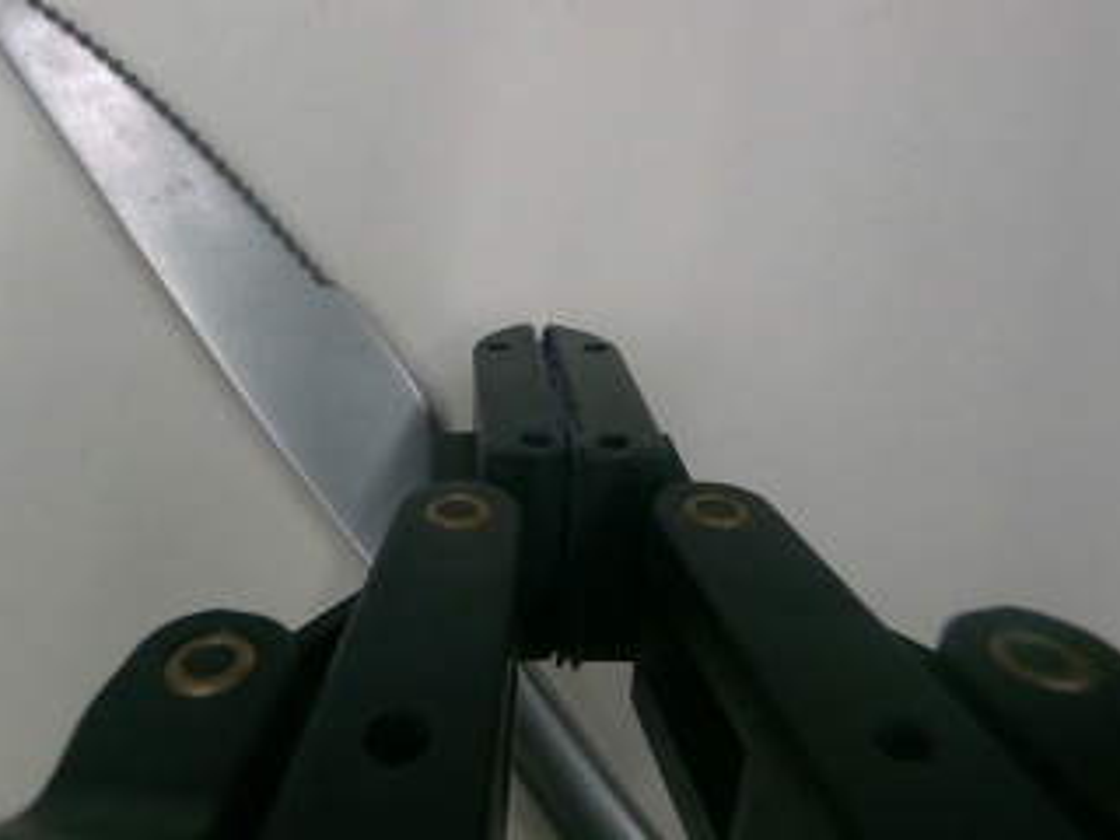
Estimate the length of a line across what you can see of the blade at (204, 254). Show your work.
Real size ≈ 1.8 cm
Opposite edges: (164, 285), (262, 211)
Size in the image = √((262 − 164)² + (285 − 211)²) = 123 px
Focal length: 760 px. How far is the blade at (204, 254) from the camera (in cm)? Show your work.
Distance from the camera = focal length × real size / size in the image = 760 × 1.8 / 123 = 11.1 cm
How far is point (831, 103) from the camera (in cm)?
12.5
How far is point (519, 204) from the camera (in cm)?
11.9
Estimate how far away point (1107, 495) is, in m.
0.121
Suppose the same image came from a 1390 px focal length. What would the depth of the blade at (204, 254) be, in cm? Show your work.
Distance from the camera = focal length × real size / size in the image = 1390 × 1.8 / 123 = 20.3 cm
